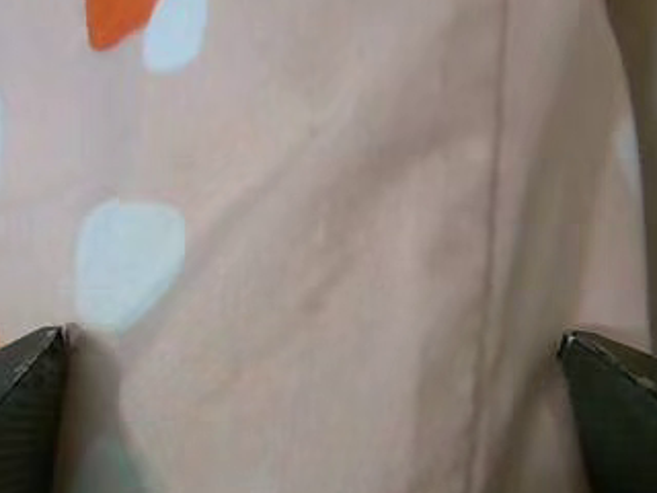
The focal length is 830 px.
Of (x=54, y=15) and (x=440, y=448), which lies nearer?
(x=440, y=448)

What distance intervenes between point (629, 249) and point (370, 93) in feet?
0.141

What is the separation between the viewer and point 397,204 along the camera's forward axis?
0.095 m

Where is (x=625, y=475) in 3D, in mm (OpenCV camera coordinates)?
(32, 25, 96)

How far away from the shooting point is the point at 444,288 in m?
0.092

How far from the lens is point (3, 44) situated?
0.132 metres

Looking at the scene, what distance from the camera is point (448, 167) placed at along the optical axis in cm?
9.5

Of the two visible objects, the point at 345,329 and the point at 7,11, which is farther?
the point at 7,11

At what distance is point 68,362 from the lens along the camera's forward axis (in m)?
0.106

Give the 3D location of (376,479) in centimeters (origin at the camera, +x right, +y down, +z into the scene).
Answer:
(0.5, 2.4, 8.6)

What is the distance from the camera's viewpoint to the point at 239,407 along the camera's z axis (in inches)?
3.67

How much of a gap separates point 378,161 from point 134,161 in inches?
1.41

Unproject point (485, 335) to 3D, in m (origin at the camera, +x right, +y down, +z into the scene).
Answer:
(0.017, 0.010, 0.092)

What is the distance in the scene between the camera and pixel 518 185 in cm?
9.9

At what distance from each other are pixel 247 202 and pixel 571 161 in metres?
0.041

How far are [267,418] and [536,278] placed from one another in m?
0.036

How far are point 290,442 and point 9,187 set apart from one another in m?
0.063

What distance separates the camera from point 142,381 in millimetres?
99

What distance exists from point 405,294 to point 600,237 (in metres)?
0.035

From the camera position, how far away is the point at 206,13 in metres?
0.111

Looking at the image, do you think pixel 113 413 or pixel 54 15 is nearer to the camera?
pixel 113 413
